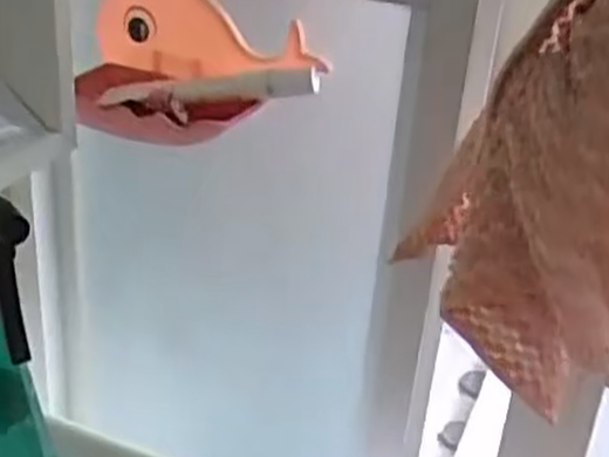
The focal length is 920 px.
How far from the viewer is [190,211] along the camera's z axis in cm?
65.5

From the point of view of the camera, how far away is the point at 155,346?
2.459 ft

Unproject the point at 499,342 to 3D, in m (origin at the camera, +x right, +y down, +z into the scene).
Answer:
(0.100, 0.059, 0.477)

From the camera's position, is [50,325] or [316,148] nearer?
[316,148]

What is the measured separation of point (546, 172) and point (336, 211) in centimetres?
26.2

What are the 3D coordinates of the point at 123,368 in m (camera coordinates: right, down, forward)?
(-0.151, 0.117, 0.756)

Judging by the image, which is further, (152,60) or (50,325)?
(50,325)

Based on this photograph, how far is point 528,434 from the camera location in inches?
23.30

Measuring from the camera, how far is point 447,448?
1.39 metres

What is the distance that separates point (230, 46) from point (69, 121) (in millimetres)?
114

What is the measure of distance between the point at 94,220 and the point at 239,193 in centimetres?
10.7

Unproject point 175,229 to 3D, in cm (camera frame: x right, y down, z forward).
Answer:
(-9.5, 0.1, 66.8)

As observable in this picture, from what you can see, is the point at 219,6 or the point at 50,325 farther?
the point at 50,325

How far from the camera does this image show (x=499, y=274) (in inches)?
18.44

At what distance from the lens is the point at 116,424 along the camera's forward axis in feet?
2.56

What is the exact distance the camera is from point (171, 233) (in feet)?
2.20

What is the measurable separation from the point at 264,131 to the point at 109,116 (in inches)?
3.89

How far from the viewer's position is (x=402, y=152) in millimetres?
549

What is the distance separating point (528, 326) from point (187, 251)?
0.29m

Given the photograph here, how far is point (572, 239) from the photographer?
42.6cm

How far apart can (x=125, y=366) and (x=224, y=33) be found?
12.03 inches
